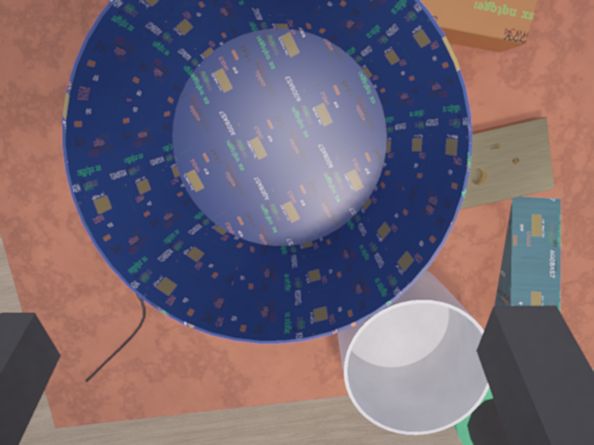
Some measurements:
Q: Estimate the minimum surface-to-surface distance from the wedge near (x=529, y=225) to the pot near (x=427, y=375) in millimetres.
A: 44 mm
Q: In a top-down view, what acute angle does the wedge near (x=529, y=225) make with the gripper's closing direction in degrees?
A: 85 degrees
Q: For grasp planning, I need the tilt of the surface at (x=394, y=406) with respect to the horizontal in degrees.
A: 90 degrees
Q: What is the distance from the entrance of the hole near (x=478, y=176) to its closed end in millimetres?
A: 11 mm
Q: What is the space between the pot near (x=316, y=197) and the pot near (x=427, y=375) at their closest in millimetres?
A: 35 mm
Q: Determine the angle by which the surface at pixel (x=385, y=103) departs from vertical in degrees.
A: 12 degrees
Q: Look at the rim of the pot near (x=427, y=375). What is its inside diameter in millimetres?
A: 119 mm
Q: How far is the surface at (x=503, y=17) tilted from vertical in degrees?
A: 90 degrees
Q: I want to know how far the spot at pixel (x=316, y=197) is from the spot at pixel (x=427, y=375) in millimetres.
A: 213 mm
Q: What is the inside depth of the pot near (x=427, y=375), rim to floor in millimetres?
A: 103 mm
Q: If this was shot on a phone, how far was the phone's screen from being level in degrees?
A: 13 degrees
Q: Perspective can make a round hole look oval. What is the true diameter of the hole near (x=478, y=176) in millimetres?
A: 16 mm
